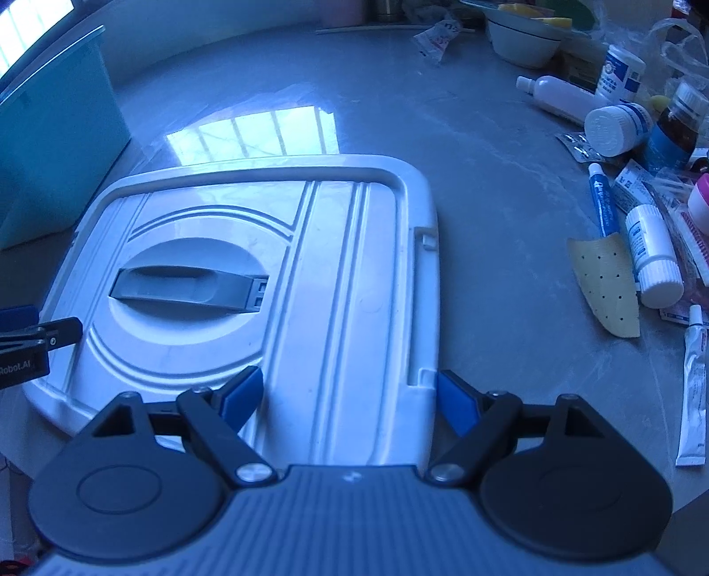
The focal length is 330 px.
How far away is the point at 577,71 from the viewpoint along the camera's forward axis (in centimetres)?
28.7

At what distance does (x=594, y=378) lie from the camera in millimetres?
151

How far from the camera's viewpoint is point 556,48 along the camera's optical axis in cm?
30.1

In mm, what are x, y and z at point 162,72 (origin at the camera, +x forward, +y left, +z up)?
(491, 419, 483)

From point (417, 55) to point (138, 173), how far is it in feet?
1.274

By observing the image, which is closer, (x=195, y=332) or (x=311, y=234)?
(x=195, y=332)

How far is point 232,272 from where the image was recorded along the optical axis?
6.66 inches

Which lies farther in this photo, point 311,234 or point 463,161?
point 463,161

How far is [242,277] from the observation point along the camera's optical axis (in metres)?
0.166

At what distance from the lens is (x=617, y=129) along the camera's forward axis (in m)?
0.198

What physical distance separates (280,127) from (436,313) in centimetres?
24.7

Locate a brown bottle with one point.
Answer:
(673, 129)

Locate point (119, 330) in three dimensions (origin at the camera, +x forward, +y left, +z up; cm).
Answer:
(15.9, 14.2, -2.0)

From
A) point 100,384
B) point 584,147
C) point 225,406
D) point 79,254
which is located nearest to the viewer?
point 225,406

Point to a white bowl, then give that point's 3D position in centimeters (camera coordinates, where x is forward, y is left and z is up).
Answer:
(523, 40), at (30.5, -22.7, 35.3)

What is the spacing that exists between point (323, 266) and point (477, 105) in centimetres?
26.2

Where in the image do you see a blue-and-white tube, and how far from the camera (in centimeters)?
(602, 199), 19.8 centimeters

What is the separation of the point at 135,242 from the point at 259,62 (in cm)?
39.2

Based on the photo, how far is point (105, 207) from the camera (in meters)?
0.211

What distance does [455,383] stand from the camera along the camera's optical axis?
0.381ft
